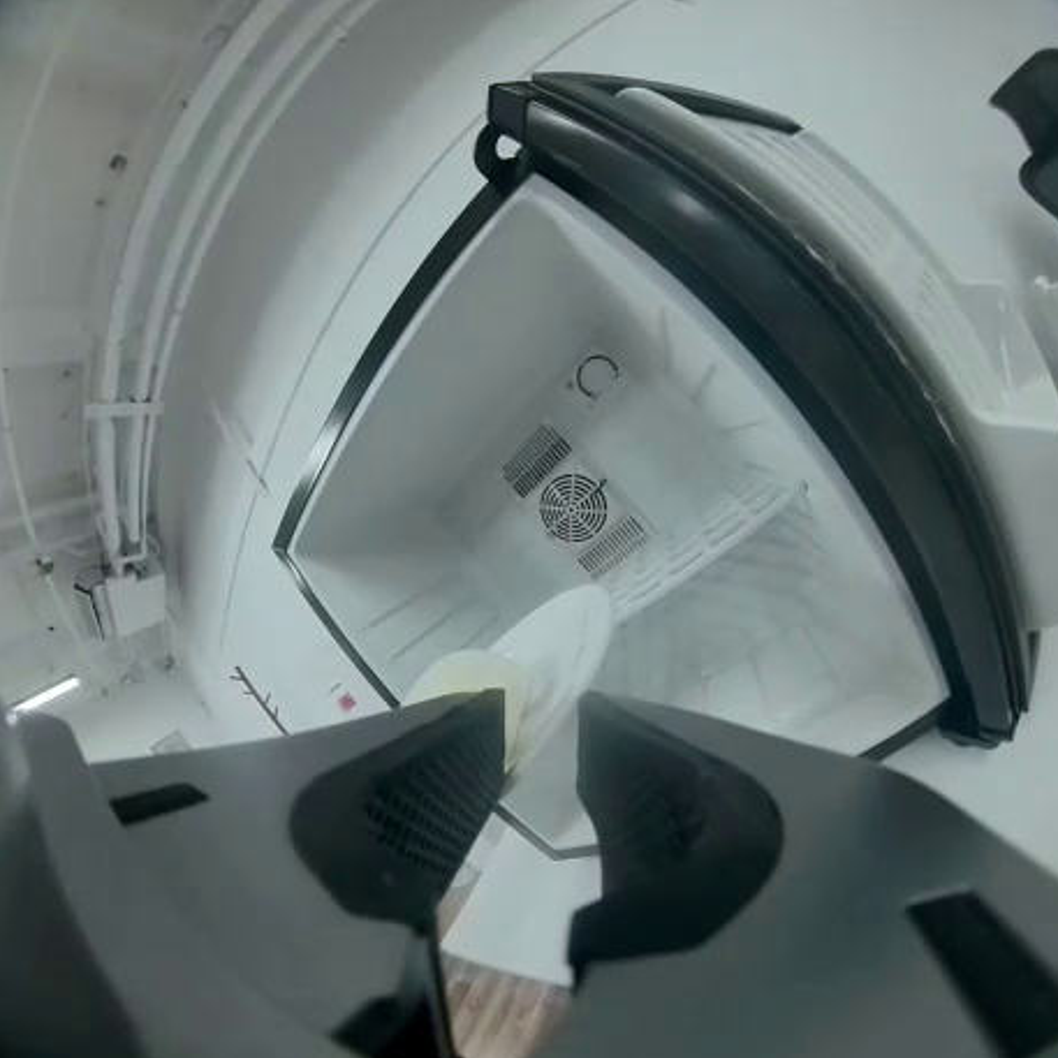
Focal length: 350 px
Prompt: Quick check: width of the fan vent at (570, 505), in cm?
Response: 7.8 centimetres

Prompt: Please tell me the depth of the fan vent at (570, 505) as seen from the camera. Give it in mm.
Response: 398 millimetres

